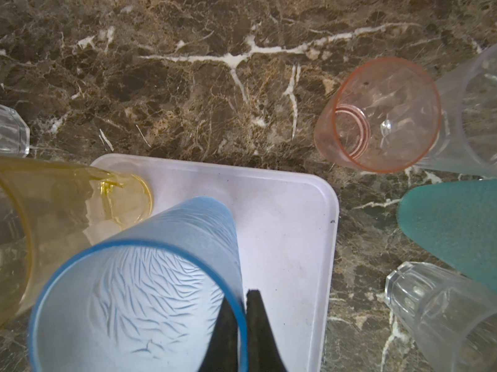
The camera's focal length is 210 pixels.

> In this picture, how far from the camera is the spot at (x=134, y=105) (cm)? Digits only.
22
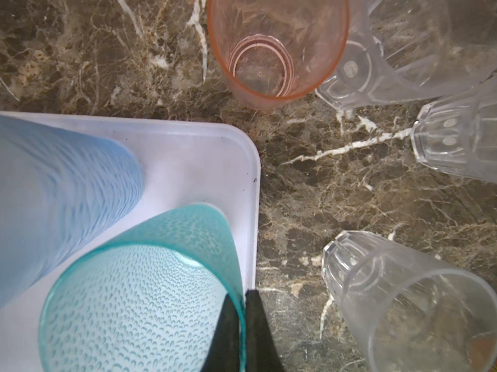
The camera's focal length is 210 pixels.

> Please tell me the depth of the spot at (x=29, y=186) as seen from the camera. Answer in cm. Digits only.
7
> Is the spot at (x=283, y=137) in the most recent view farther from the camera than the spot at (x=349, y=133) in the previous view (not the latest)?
no
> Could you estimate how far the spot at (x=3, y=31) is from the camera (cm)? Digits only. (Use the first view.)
22
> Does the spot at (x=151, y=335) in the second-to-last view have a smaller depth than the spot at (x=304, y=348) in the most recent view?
yes
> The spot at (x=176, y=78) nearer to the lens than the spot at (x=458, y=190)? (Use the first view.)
no
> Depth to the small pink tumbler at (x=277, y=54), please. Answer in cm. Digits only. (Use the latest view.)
18
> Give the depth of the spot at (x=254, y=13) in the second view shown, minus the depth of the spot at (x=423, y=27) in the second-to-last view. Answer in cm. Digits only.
-4
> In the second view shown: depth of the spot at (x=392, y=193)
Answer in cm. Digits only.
21
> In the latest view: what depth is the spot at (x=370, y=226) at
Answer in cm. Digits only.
21
